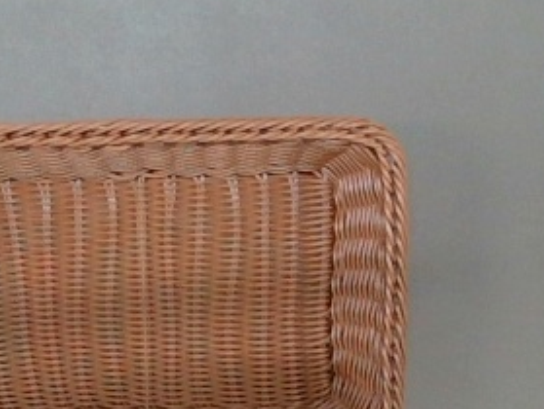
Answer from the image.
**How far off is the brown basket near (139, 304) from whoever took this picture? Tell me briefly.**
In this image, the depth of the brown basket near (139, 304) is roughly 53.2 cm.

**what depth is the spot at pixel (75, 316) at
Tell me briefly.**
The spot at pixel (75, 316) appears at a camera distance of 52.5 cm.

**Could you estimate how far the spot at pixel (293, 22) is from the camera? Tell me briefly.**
The spot at pixel (293, 22) is at a depth of 53.3 cm.

